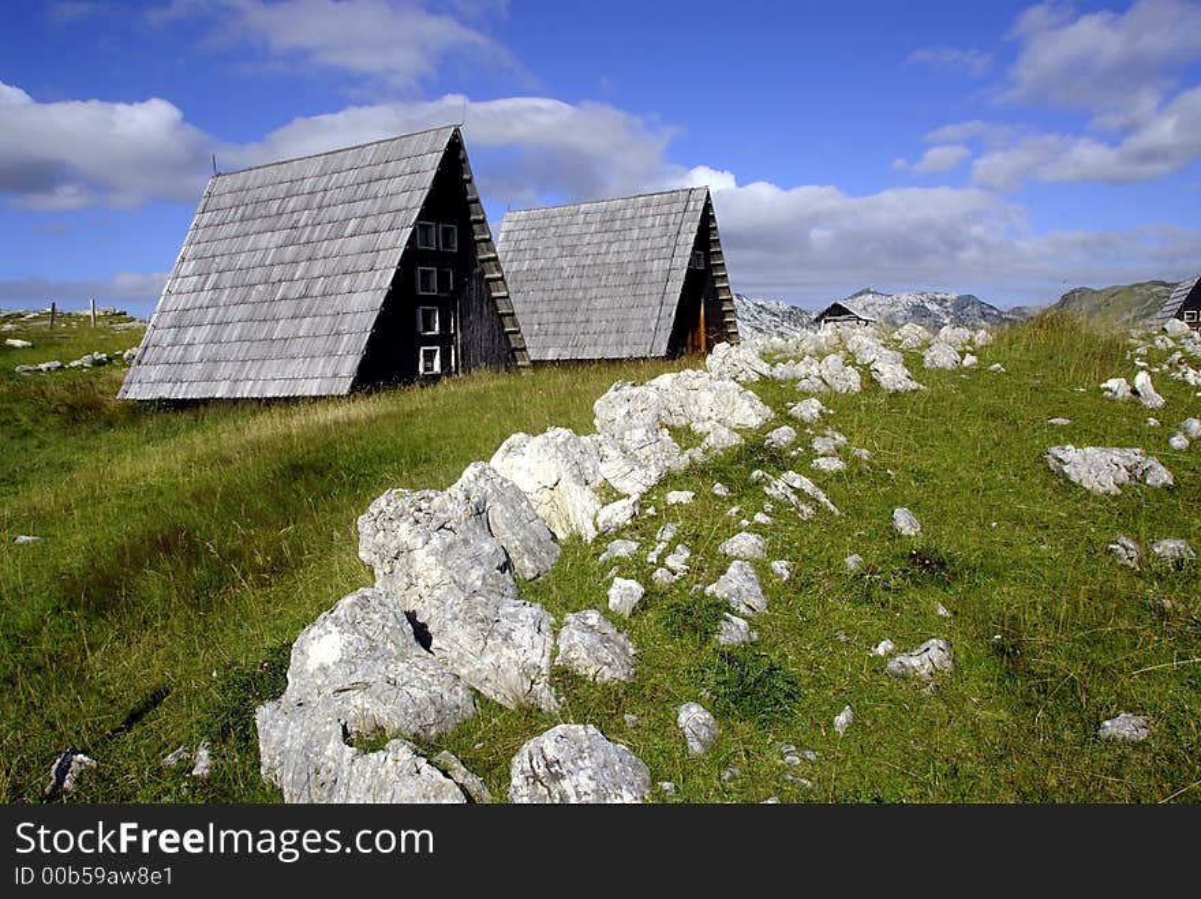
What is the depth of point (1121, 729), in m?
5.53
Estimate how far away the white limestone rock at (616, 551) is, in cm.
772.3
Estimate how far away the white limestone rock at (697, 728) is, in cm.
562.3
